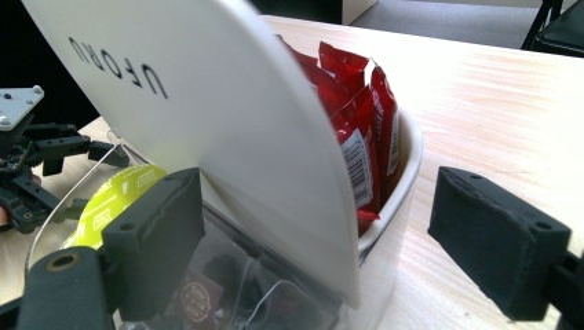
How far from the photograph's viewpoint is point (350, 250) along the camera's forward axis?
0.08 m

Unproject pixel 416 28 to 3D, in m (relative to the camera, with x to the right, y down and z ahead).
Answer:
(0.682, -0.745, 1.622)

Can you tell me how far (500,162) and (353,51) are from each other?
0.822 feet

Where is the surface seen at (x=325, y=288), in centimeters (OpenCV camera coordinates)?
(1.2, 4.3, 10.4)

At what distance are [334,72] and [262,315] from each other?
10.1 centimetres

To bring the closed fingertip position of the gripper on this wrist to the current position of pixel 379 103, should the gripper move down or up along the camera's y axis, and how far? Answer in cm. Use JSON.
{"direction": "up", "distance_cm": 2.8}

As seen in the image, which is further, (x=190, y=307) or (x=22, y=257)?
(x=22, y=257)

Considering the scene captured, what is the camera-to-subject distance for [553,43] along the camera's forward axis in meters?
0.73

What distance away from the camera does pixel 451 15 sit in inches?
64.31

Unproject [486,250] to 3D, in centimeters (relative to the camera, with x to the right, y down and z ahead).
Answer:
(4.9, 2.2, 7.5)

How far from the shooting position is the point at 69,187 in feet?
1.15

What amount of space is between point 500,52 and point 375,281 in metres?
0.36

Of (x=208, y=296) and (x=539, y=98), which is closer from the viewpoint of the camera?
(x=208, y=296)

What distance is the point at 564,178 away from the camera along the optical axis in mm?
231

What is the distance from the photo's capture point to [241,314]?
0.12m

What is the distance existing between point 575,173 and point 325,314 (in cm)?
24.6

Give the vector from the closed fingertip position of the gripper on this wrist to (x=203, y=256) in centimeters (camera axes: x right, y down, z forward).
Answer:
(-4.6, 3.2, 1.2)

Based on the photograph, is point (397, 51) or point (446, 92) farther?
point (397, 51)

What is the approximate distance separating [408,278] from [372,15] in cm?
195.8

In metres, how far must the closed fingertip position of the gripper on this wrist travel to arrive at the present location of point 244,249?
0.04

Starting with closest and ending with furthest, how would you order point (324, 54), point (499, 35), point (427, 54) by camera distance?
point (324, 54) < point (427, 54) < point (499, 35)

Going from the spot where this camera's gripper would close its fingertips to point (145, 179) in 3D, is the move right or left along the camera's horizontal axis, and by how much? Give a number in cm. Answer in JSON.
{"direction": "left", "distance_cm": 8.0}

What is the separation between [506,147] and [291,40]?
0.35 metres

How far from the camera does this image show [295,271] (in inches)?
4.51

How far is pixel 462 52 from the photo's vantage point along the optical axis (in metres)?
0.37

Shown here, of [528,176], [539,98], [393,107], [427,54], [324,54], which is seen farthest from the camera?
[427,54]

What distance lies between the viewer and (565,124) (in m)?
0.26
